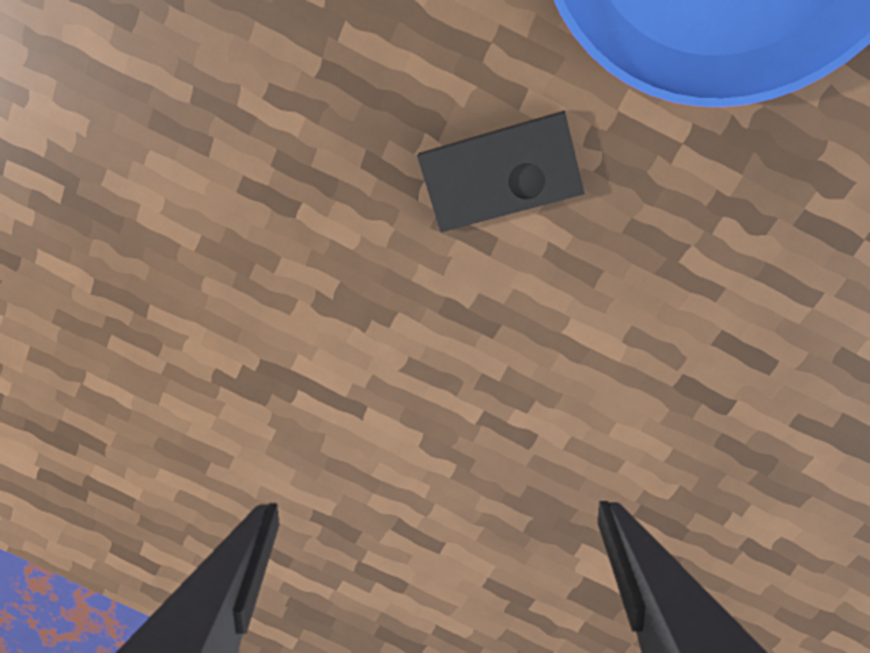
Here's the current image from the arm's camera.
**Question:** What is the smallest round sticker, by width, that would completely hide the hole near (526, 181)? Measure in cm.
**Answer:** 2

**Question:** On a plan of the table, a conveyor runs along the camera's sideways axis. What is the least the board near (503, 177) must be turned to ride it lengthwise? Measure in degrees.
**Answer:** 17

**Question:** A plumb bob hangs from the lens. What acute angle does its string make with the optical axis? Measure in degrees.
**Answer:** 24

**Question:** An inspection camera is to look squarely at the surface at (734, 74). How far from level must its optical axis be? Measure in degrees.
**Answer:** 61

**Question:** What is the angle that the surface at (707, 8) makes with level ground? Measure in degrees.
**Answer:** 0

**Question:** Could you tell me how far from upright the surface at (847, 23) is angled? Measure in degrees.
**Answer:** 59

